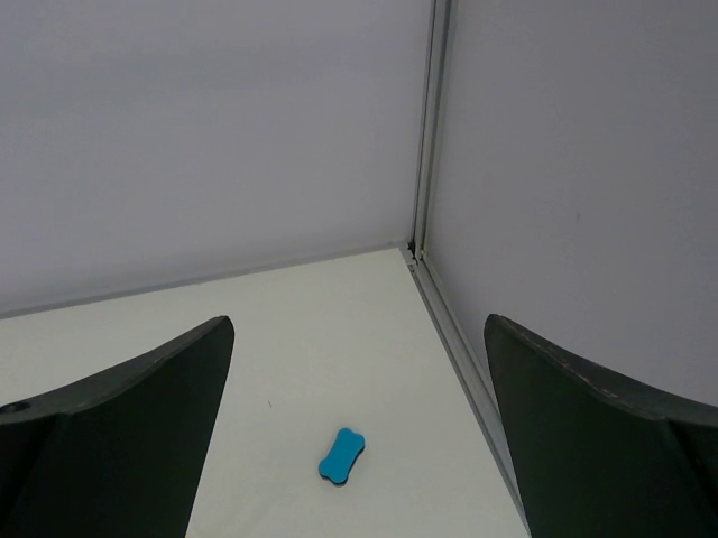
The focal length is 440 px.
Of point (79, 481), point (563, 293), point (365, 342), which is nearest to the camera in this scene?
point (79, 481)

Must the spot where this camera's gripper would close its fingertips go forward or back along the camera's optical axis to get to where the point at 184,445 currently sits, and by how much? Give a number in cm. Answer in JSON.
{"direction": "back", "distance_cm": 3.8}

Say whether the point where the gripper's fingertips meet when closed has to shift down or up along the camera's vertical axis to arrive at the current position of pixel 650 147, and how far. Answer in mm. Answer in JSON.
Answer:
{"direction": "up", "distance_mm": 126}

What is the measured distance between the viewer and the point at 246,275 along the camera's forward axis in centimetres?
86.1

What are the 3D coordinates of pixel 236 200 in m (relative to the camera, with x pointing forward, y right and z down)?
(0.771, -0.219, -0.132)

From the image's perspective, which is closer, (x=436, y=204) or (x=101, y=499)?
(x=101, y=499)

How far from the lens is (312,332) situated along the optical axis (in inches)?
29.81

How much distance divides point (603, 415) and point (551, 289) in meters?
0.494

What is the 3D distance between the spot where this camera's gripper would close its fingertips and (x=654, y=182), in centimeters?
34.8

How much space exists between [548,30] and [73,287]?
2.817 ft

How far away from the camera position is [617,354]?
448 millimetres

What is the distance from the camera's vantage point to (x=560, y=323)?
529 mm

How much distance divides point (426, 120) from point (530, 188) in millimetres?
277

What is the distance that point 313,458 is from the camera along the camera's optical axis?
602 millimetres

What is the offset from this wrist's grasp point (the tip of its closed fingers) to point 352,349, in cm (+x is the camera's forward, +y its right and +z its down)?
(58.0, -1.1, 10.6)

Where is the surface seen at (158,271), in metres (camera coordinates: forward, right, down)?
(0.832, -0.385, -0.006)

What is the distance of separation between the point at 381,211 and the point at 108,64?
503 millimetres

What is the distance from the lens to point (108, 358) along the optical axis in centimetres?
70.6

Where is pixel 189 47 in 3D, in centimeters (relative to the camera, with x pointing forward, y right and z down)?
(59.5, -23.5, -31.2)

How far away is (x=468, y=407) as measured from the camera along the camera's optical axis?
652mm

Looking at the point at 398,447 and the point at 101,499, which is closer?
the point at 101,499

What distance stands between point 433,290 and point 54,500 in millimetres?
792

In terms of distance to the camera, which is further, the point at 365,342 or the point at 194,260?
the point at 194,260

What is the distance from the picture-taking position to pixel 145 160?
0.684m

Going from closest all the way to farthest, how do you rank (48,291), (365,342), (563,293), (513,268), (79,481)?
(79,481) < (563,293) < (513,268) < (365,342) < (48,291)

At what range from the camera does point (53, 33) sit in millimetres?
547

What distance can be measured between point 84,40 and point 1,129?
180 mm
